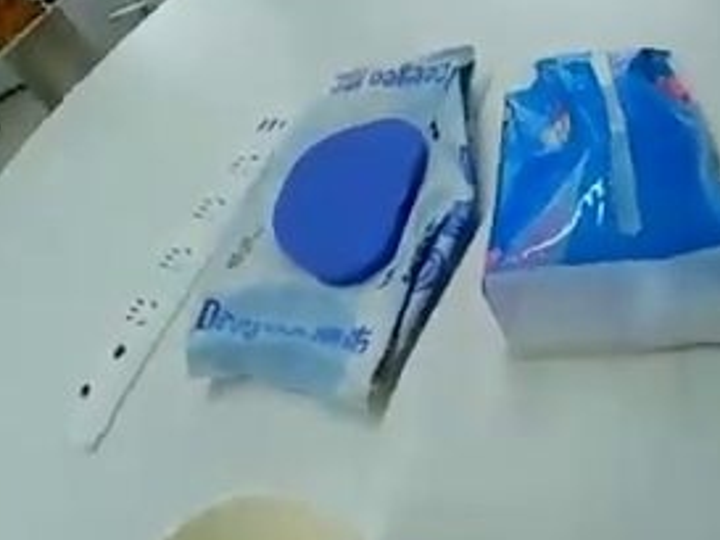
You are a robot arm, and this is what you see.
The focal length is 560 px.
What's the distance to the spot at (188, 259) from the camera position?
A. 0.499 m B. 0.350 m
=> B.
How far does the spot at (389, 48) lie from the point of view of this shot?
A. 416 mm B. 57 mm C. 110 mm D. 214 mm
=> A.
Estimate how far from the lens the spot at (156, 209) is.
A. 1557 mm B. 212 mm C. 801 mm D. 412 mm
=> D.
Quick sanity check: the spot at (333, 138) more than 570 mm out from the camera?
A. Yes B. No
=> B.
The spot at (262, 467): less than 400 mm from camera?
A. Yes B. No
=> A.
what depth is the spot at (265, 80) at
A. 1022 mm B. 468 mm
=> B.
